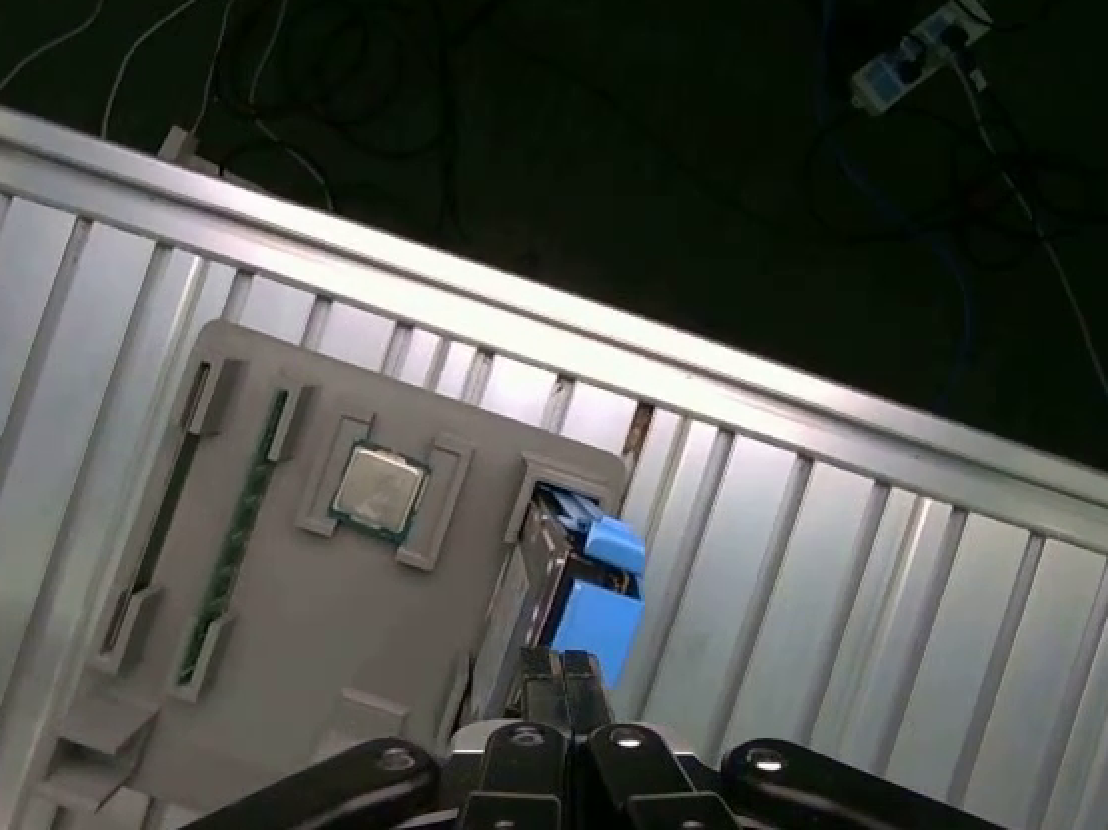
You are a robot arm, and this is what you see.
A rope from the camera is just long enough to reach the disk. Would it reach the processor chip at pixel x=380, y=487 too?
no
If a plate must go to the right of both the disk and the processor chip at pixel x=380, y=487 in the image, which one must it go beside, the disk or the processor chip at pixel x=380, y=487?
the disk
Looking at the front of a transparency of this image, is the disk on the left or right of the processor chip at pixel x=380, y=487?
right
